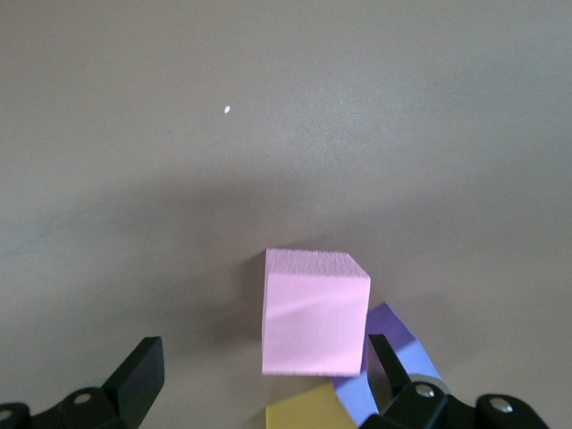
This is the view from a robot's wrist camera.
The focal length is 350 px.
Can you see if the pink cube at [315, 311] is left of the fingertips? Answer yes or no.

No.

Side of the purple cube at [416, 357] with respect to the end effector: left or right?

Confirmed: right.

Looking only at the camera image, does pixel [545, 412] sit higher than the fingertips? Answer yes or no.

No.

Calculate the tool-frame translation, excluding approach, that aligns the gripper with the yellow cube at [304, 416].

It's 0.023 m to the right and 0.093 m down.

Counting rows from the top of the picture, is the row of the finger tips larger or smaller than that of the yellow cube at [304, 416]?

The row number is smaller for the finger tips.

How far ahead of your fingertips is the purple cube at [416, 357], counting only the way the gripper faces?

Roughly 0.045 m.

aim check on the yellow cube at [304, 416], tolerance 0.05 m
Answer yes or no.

No.

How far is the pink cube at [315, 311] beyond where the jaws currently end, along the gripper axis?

The pink cube at [315, 311]: 0.039 m.

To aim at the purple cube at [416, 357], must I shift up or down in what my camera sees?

Move the hand down.

